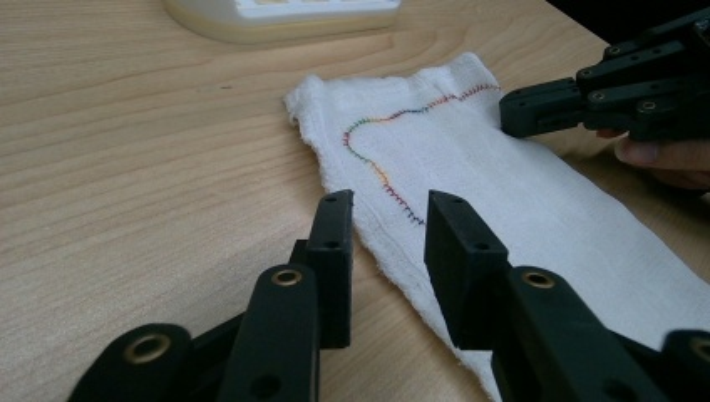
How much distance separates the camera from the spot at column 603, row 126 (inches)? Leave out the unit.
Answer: 7.6
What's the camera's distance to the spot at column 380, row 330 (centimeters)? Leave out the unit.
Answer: 12.4
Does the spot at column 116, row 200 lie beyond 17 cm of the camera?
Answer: Nope.
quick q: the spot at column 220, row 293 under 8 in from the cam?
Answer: Yep.
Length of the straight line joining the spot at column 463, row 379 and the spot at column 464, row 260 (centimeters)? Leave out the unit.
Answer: 7.0
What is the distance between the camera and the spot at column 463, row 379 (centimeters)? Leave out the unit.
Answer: 12.1
